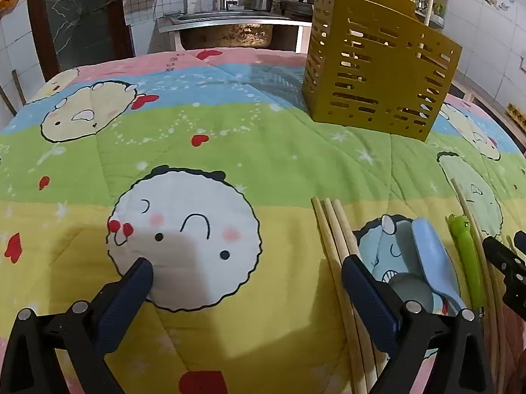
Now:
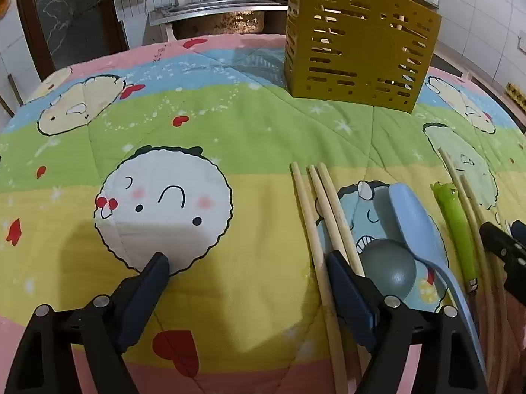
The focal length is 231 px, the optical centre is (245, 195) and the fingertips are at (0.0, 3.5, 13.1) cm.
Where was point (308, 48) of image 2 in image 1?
[334, 73]
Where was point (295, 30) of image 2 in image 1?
[321, 52]
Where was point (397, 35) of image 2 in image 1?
[419, 64]
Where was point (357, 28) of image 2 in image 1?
[383, 55]
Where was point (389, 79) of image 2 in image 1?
[407, 108]
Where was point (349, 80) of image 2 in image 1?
[370, 107]
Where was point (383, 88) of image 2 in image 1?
[402, 116]
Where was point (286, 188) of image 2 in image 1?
[311, 223]
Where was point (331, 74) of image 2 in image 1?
[353, 100]
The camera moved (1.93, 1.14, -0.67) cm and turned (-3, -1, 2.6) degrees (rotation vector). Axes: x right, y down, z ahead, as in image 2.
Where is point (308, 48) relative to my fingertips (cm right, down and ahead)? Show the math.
Same point in image 1: (334, 73)
Lens distortion: too large to triangulate
Depth by eye ≈ 17.0 cm
Right of the camera ≈ 5.6 cm
Down from the camera ≈ -13.1 cm
Offset = (right, down, depth) − fingertips = (5.6, -13.1, 17.0) − (0.0, 3.5, 13.1) = (5.6, -16.6, 3.9) cm
Between the fingers? no
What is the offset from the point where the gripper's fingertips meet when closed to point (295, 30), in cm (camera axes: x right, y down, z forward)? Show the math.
Same point in image 1: (321, 52)
Lens distortion: too large to triangulate
Depth by eye ≈ 16.7 cm
Right of the camera ≈ 4.5 cm
Down from the camera ≈ -15.0 cm
Offset = (right, down, depth) − fingertips = (4.5, -15.0, 16.7) − (0.0, 3.5, 13.1) = (4.5, -18.5, 3.6) cm
Between the fingers? no
